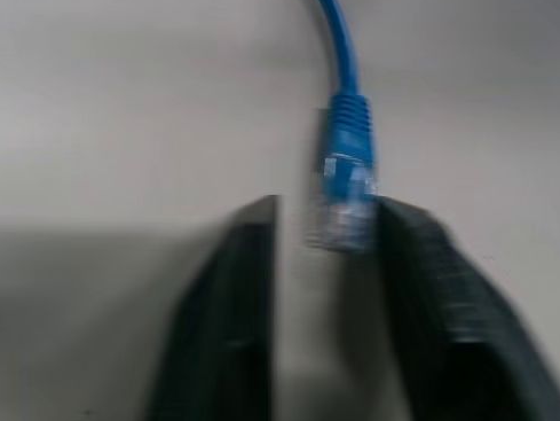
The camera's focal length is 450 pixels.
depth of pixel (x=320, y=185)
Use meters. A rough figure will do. about 0.10 m
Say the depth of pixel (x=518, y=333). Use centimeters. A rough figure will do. about 6 cm
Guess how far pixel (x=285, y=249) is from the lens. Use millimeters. about 97 mm
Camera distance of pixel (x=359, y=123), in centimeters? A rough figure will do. about 11 cm
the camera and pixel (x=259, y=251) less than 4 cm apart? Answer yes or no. no
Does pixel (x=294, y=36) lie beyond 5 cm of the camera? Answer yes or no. yes
